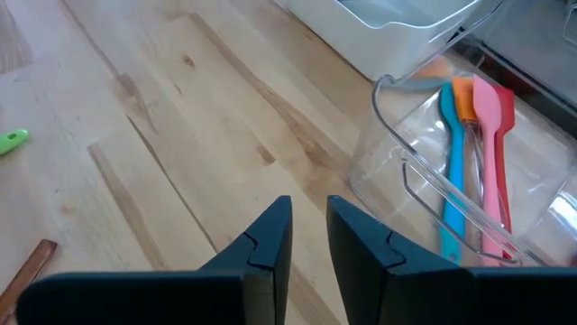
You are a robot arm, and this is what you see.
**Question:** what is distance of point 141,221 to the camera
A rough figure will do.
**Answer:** 235mm

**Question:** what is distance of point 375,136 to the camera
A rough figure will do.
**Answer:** 292mm

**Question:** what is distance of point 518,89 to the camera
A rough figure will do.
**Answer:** 330mm

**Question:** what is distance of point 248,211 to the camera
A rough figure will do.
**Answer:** 246mm

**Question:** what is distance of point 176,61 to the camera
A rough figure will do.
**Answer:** 319mm

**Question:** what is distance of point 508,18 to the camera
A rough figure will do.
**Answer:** 311mm

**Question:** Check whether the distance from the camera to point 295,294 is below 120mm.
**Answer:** no

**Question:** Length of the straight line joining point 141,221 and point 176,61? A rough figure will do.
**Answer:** 177mm

